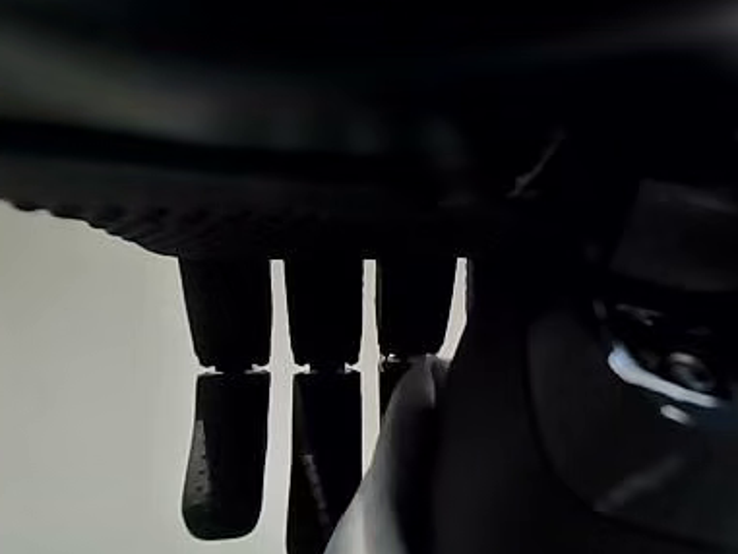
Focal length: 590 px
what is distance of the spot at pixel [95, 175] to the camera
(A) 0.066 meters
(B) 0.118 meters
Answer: A
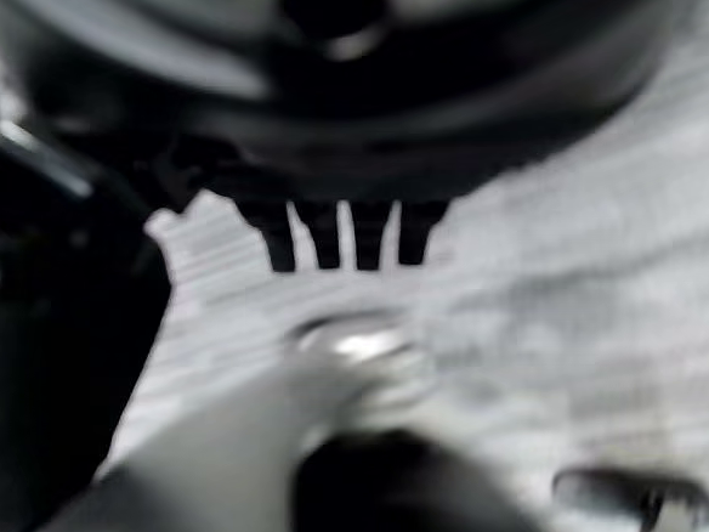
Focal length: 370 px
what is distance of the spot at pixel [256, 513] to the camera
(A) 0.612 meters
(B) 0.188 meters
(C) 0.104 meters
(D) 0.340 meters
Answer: C
